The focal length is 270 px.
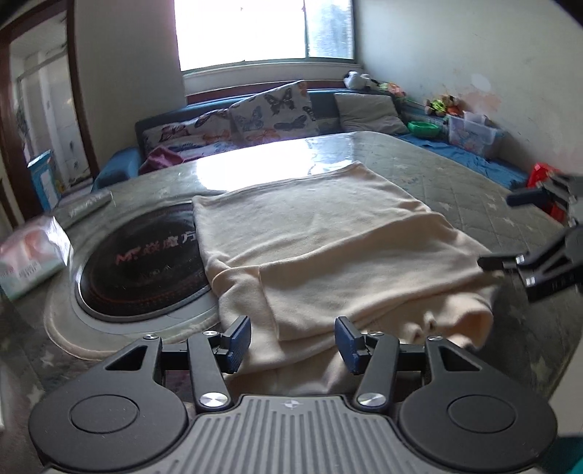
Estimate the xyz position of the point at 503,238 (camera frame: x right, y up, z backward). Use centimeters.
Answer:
(28.1, 2.3, -28.4)

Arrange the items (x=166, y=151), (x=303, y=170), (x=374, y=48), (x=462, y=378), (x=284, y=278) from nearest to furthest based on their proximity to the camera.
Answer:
(x=462, y=378), (x=284, y=278), (x=303, y=170), (x=166, y=151), (x=374, y=48)

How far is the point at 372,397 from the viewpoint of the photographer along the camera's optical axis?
0.06 m

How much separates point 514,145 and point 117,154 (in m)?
2.82

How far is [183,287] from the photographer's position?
255 mm

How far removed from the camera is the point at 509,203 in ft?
0.74

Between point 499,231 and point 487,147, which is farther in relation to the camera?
point 487,147

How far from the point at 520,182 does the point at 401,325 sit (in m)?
1.78

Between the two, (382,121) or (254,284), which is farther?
(382,121)

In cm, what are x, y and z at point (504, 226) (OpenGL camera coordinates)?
(30.4, 4.3, -30.5)

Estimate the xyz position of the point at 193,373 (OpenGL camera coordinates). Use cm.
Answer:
(-3.1, -3.6, -7.4)

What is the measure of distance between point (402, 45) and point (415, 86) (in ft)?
1.58

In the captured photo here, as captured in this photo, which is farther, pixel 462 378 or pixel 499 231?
pixel 499 231

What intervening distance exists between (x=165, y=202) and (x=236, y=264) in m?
0.24

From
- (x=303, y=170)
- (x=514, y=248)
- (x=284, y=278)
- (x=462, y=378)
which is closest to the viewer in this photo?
(x=462, y=378)

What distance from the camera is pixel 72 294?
24.9cm

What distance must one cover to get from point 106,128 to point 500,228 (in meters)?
2.20

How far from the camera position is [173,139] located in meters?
1.53

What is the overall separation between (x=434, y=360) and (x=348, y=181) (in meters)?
0.36

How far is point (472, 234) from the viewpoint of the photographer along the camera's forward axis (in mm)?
292

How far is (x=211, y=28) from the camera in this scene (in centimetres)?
188.1

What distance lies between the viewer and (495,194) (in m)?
0.39

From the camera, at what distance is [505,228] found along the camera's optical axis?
301mm
